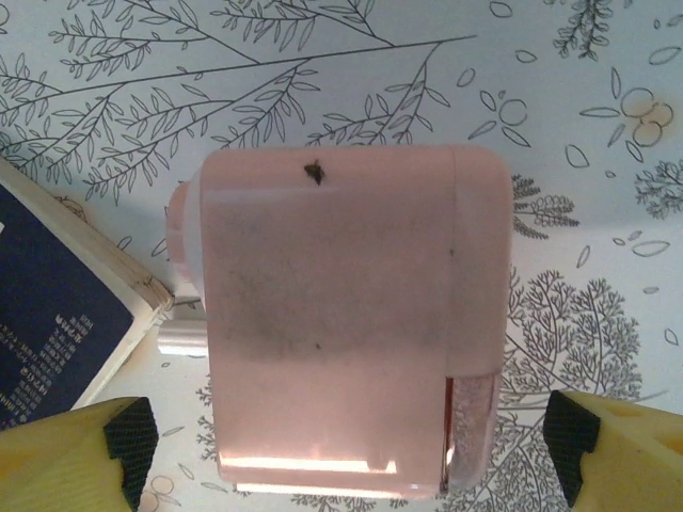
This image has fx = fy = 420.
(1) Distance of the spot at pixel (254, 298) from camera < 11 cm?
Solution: Yes
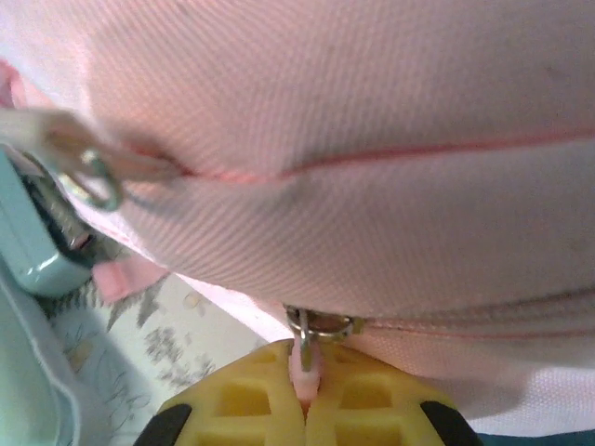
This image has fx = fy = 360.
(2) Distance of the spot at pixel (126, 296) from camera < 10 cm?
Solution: No
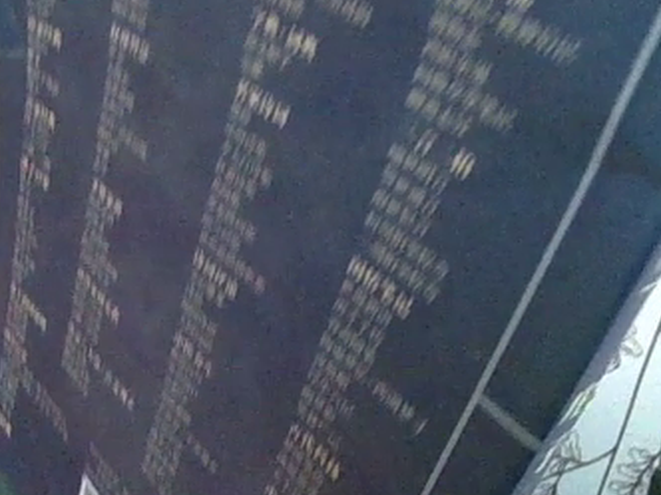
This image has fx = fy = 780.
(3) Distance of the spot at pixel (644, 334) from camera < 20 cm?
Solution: Yes
